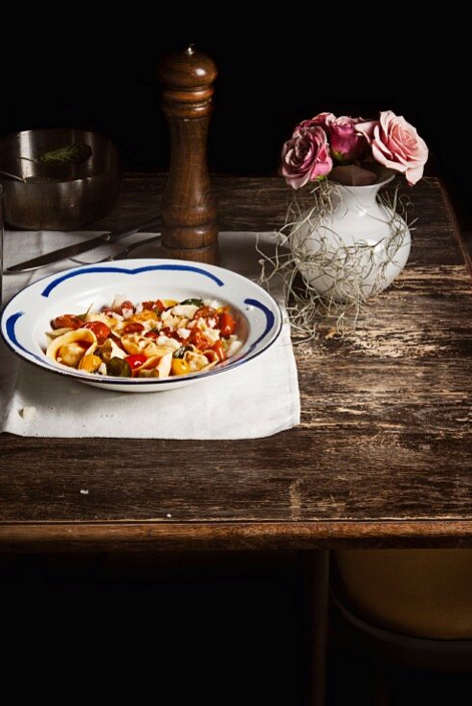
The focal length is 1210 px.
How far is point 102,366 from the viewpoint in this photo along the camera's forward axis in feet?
4.90

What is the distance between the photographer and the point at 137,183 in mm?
2197

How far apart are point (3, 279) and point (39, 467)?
0.51 m

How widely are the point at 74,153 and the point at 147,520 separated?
0.92 metres

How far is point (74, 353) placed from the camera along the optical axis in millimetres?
1530

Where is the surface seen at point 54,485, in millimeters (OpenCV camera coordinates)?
(-198, 144, 1336)

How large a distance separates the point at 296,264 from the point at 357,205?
0.40 ft

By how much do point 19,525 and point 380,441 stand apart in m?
0.42

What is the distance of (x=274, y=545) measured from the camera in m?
1.27

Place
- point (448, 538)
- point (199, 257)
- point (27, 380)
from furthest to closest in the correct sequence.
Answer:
point (199, 257), point (27, 380), point (448, 538)

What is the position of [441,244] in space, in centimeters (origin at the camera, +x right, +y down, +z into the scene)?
(33, -18, 196)

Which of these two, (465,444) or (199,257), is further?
(199,257)

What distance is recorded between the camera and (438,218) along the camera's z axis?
207 cm

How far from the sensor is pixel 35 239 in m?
1.93

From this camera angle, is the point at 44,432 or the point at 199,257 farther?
the point at 199,257

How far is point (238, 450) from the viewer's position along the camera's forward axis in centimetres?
139

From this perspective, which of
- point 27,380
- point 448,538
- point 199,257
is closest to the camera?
point 448,538

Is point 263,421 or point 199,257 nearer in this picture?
point 263,421

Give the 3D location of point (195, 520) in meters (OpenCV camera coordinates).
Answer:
(-0.04, 0.18, 1.28)

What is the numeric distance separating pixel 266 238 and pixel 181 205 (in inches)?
8.4

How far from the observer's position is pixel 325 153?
1.65 metres

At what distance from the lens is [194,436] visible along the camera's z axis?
1.42 m

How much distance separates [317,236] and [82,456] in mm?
513
